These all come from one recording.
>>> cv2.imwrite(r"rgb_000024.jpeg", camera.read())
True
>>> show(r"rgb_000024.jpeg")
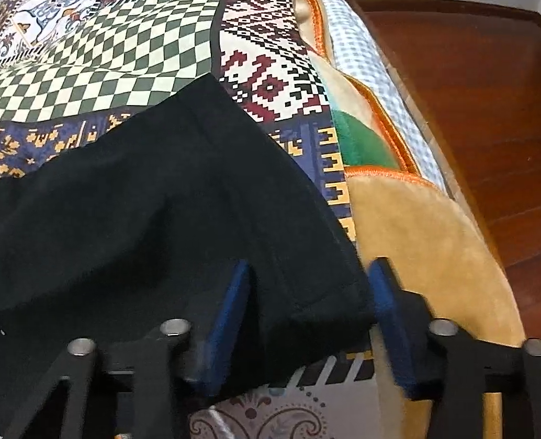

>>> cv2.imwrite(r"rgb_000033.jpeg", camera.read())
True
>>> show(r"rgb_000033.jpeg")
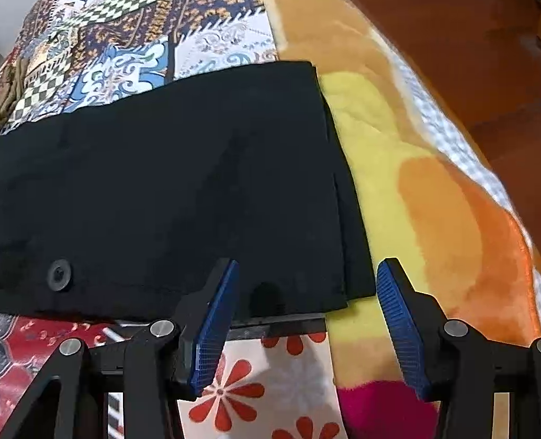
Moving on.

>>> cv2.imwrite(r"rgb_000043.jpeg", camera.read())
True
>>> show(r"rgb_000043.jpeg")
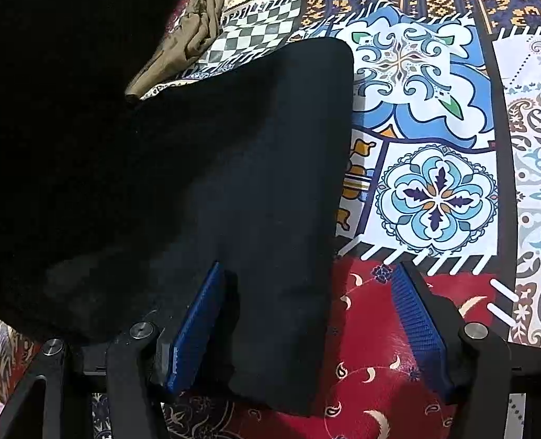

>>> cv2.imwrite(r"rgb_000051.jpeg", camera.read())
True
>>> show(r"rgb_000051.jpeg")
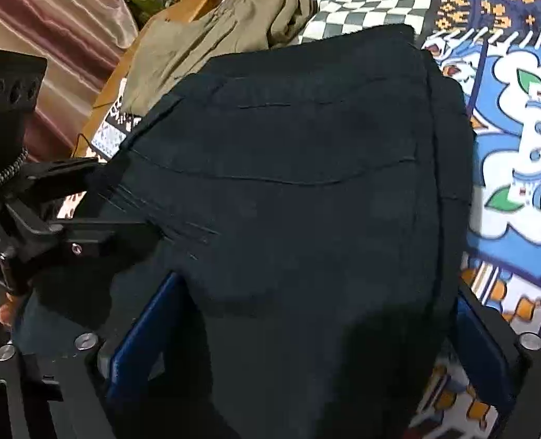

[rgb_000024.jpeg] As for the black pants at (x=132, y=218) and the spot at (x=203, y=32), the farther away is the spot at (x=203, y=32).
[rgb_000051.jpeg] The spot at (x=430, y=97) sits 113mm from the camera.
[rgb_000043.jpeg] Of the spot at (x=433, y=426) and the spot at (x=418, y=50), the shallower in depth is the spot at (x=433, y=426).
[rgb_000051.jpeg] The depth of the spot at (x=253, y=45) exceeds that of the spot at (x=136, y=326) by 128mm.
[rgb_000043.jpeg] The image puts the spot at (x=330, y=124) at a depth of 141mm.
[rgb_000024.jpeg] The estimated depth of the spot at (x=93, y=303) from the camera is 117mm.
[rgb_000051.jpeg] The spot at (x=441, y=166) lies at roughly 103mm from the camera.
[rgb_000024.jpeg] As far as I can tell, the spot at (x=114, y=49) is 239mm from the camera.
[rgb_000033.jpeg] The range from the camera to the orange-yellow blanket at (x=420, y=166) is 180mm.
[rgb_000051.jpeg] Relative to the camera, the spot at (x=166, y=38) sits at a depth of 409mm.
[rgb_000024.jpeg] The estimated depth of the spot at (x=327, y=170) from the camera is 143mm.
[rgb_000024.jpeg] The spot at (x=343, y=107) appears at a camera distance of 194mm.
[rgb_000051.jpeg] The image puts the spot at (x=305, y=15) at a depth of 223mm.
